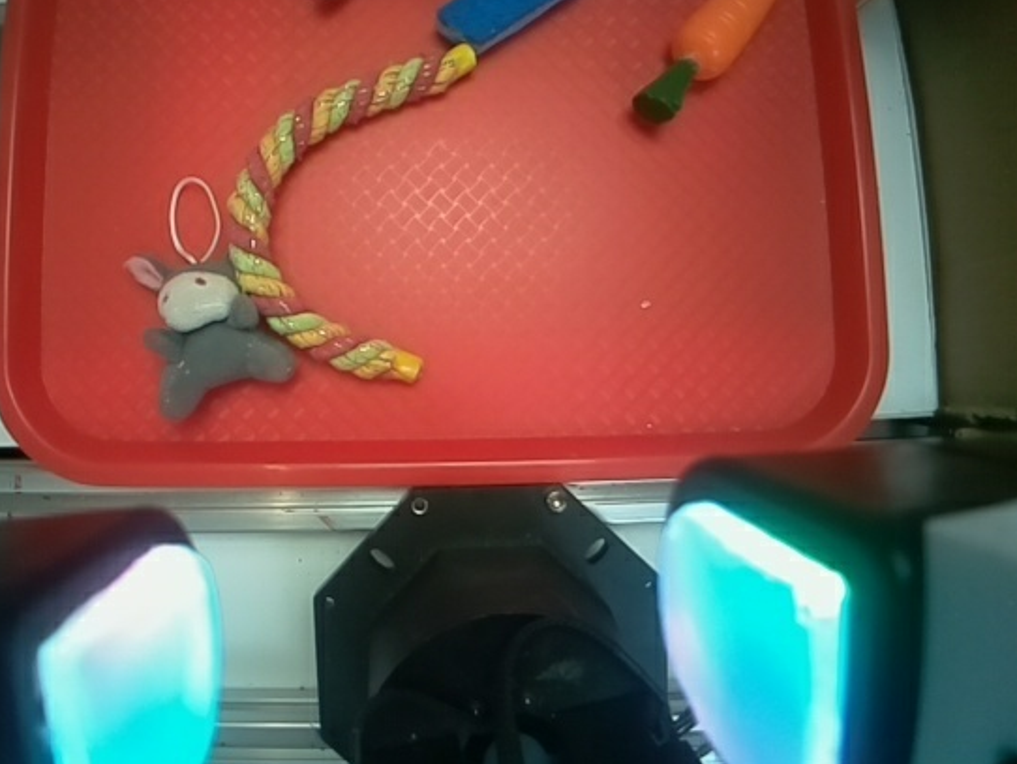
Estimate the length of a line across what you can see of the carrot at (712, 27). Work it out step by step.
Actual size ≈ 2.9 cm
Endpoints: (695, 13), (742, 50)
Apparent size = √((742 - 695)² + (50 - 13)²) = 60 px
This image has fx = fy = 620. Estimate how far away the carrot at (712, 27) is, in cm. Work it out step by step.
Depth = focal length · actual size / apparent size = 620 · 2.9 / 60 = 30.0 cm
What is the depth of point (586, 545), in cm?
27.0
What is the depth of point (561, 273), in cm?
29.4
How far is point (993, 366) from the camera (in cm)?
27.2
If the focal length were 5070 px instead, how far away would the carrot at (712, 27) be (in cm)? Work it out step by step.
Depth = focal length · actual size / apparent size = 5070 · 2.9 / 60 = 245.1 cm
